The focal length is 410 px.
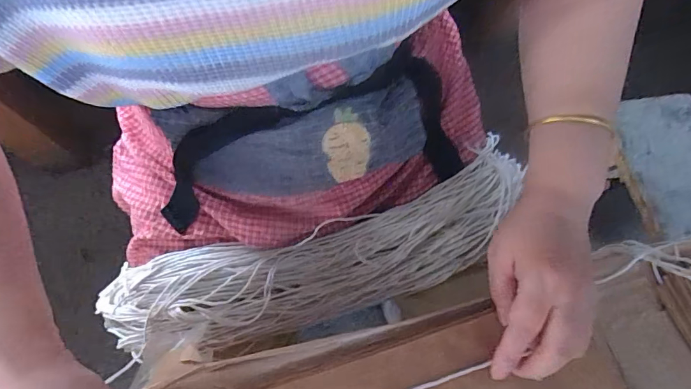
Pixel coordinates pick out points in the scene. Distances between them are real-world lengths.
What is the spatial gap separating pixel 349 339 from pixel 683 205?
0.600m

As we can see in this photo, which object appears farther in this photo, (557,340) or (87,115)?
(87,115)

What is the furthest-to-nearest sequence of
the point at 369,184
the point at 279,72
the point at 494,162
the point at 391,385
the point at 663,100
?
the point at 663,100, the point at 494,162, the point at 369,184, the point at 391,385, the point at 279,72

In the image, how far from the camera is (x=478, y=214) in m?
0.439

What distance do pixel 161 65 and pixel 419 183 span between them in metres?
0.280

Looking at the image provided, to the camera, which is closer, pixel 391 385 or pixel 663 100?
pixel 391 385

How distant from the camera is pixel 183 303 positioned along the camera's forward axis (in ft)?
1.258

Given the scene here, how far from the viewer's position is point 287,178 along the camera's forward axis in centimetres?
36.7

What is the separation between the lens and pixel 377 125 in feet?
1.144

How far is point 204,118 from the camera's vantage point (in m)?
0.338

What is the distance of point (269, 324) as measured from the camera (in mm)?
418

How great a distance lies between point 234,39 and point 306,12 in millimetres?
44

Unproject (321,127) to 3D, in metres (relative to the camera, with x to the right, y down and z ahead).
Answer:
(-0.020, -0.055, 0.340)

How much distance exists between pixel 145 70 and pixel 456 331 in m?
0.278

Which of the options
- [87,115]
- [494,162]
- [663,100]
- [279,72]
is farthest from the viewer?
[87,115]

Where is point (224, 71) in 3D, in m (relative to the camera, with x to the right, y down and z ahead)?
(-0.074, -0.075, 0.252)

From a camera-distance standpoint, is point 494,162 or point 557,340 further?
point 494,162

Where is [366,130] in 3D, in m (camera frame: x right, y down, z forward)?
(0.017, -0.054, 0.347)

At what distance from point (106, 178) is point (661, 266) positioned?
1.210m

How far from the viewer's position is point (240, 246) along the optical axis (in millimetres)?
413

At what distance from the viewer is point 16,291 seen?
0.900 feet

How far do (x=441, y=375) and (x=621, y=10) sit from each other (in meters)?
0.311

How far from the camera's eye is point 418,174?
439 mm
